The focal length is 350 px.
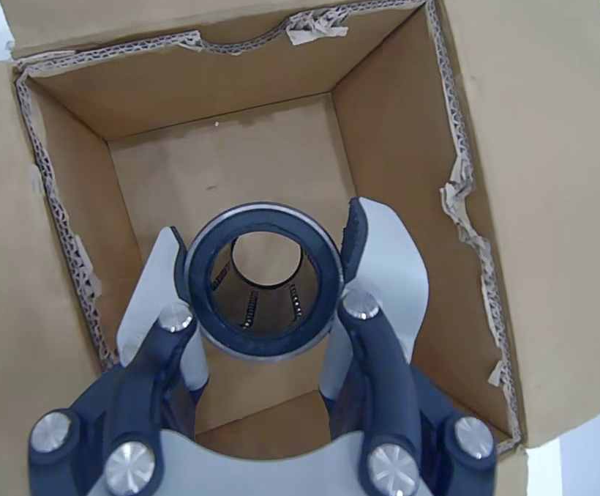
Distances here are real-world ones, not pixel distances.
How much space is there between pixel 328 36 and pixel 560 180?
0.170 meters

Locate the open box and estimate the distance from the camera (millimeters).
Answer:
(546, 187), 218 millimeters

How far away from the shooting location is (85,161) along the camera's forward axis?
208 millimetres

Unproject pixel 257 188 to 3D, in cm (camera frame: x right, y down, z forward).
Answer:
(-4.3, -5.6, 32.6)

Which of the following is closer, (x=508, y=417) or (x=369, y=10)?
(x=369, y=10)

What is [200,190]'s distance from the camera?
1.020ft

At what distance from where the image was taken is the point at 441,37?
201 mm

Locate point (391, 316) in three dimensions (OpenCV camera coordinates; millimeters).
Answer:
(23, 18, 92)

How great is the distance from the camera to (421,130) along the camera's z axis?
0.237 metres

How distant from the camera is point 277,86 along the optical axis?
277 mm

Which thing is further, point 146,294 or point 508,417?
point 508,417

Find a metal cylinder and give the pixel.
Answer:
(267, 341)

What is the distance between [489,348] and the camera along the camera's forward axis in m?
0.240

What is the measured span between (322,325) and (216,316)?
1.22 inches

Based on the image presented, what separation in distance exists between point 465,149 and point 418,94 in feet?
0.162

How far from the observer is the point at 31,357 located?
0.151m

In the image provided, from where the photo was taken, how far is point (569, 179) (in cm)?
22.0

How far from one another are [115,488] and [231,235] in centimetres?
6.8
